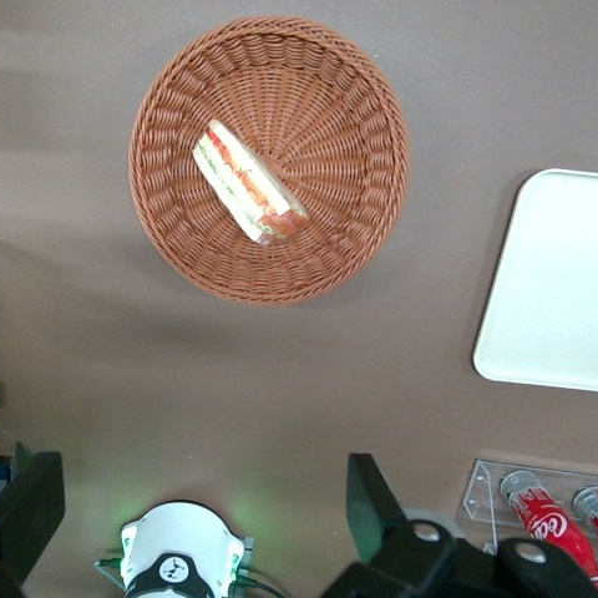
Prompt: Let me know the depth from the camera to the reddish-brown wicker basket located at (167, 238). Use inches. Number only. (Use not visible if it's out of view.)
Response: 21.5

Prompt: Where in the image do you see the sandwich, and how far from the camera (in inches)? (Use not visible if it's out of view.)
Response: (248, 183), 18.5 in

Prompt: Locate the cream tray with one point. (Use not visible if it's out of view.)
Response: (572, 287)

